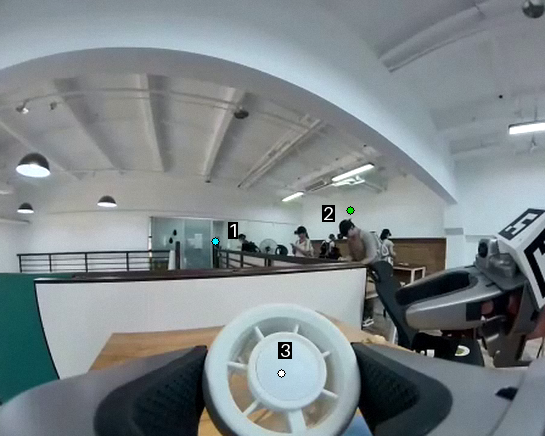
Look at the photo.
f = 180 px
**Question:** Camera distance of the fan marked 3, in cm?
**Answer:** 6

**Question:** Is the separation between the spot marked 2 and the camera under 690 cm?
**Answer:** yes

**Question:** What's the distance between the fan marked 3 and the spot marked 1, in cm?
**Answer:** 622

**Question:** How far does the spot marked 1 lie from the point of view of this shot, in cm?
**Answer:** 595

